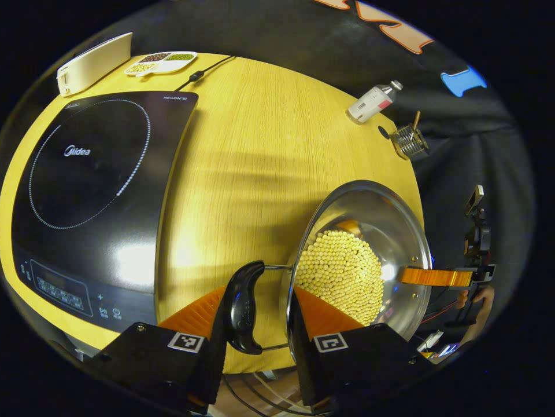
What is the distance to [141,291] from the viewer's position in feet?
0.387

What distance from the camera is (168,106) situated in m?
0.171

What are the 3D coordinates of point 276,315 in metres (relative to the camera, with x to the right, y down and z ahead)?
(0.002, 0.155, 0.200)

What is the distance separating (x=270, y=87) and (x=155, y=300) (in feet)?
1.488

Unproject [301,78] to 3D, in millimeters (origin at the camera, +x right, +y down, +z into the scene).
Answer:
(76, -400, 382)

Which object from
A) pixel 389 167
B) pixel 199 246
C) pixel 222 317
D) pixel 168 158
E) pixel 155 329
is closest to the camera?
pixel 155 329

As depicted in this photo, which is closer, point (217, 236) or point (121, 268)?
point (121, 268)

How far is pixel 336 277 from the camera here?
20.1cm

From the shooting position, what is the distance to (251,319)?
96 mm

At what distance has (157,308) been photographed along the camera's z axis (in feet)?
0.417

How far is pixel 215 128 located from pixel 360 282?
1.055ft

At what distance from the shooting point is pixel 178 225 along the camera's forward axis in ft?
0.626

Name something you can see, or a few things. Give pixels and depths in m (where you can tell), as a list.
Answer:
- black induction cooktop [92, 197]
- wooden table [260, 174]: 0.251 m
- steel pot [361, 255]: 0.227 m
- small wire basket [409, 141]
- bottle [373, 101]: 0.315 m

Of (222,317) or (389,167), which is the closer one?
(222,317)

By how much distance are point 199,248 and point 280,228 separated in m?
0.106

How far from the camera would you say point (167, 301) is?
6.28 inches

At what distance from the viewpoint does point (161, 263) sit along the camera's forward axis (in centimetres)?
17.0

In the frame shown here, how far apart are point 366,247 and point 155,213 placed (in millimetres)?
261
